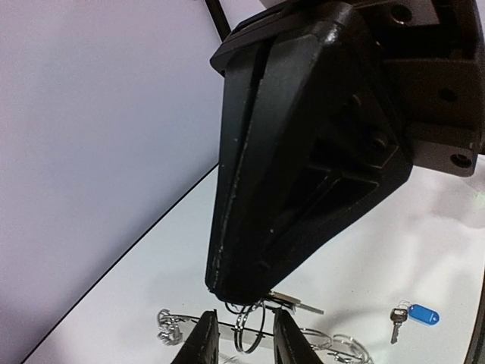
Input: With the camera's rightward direction counted as positive, is the sideways correction the gripper needs to line up with the blue tag @ 427,316 positive or negative?
Output: positive
Input: Which half of the photo, right or left, would you crop off to keep the small dark key @ 398,314?
Output: left
